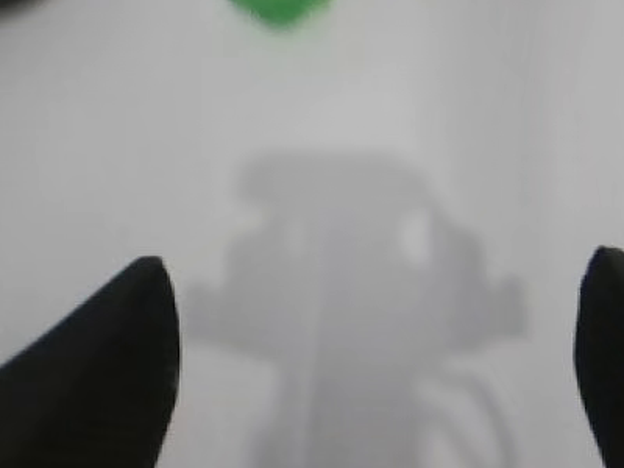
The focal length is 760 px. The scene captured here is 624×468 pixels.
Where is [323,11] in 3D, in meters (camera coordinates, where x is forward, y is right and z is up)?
(0.371, 0.005, 0.110)

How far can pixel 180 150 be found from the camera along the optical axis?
0.357 m

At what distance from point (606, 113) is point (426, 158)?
87mm

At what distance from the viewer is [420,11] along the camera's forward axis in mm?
366

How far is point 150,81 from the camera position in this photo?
368 millimetres

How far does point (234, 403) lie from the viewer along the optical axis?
32.6cm

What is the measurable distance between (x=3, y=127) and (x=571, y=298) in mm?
267

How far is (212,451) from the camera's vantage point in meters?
0.321

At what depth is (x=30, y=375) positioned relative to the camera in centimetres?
8.9

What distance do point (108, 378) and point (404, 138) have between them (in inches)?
10.54

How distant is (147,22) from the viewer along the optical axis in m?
0.378

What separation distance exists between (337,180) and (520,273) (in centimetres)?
9.1

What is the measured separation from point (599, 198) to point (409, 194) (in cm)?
8.5

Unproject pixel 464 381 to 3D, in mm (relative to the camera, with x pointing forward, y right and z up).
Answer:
(318, 63, -60)

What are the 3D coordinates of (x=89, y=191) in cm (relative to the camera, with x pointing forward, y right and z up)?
(35.4, -9.8, 2.0)

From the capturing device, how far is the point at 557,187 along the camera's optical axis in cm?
33.5

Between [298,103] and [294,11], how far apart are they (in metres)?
0.044

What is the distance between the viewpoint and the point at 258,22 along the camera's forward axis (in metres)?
0.372
